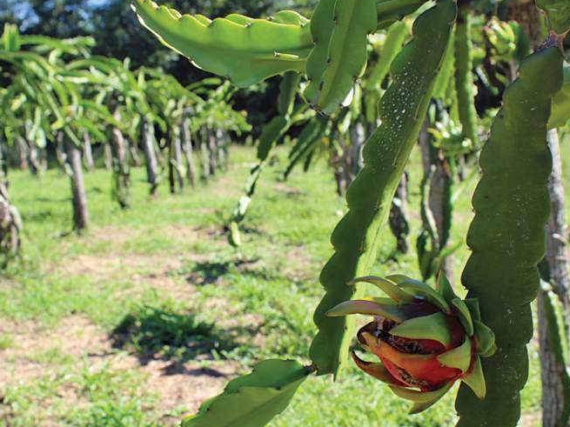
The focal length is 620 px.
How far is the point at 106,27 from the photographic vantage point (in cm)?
1860

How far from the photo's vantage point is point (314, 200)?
296 inches

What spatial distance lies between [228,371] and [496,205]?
2389 mm

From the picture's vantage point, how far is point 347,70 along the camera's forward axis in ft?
1.93

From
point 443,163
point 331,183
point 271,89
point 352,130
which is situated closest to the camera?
point 443,163

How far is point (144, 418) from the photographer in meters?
2.31

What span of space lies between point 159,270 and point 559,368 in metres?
3.22

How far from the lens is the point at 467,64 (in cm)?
118

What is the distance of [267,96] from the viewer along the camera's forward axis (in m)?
17.9

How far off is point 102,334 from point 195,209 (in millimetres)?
3787

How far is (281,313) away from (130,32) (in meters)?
17.3

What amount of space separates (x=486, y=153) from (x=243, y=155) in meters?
14.9

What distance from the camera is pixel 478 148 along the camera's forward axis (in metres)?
1.53

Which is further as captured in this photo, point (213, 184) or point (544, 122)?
point (213, 184)

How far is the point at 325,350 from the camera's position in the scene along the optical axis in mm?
645

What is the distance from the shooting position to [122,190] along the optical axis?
5758mm

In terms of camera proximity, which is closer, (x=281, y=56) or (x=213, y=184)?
(x=281, y=56)

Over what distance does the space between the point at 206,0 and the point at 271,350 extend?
1859cm

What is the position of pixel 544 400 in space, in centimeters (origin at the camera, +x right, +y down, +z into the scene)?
(72, 52, 176)

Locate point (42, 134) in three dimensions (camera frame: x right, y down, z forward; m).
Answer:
(-1.97, -0.64, 4.95)

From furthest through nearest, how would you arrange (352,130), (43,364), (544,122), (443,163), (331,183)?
(331,183)
(352,130)
(43,364)
(443,163)
(544,122)

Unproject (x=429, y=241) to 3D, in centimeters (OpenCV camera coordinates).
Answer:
(48, 9, 207)
